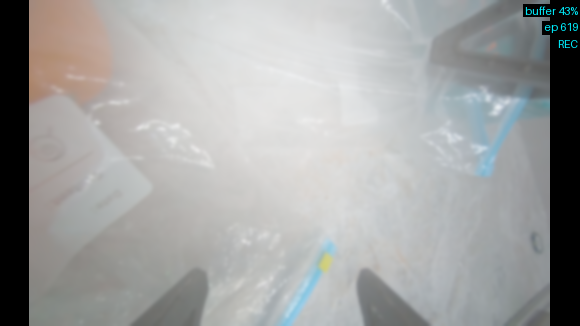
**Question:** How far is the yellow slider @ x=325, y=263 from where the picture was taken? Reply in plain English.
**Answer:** Somewhere near 168 mm.

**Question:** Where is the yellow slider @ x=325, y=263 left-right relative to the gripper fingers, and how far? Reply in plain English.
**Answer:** Best guess: 38 mm right.

